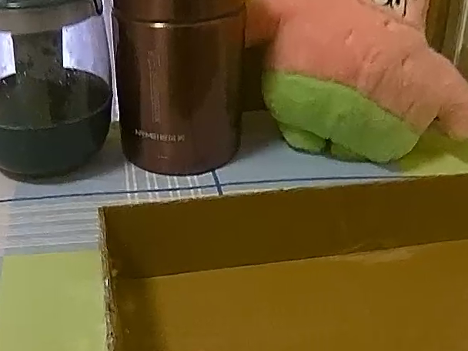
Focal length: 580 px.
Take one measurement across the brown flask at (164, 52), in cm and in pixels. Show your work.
True size ≈ 10.6 cm
Endpoints: (114, 53), (244, 51)
Apparent size = √((244 - 114)² + (53 - 51)²) = 130 px
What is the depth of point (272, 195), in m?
0.369
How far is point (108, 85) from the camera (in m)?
0.479
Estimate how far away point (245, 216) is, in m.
0.374
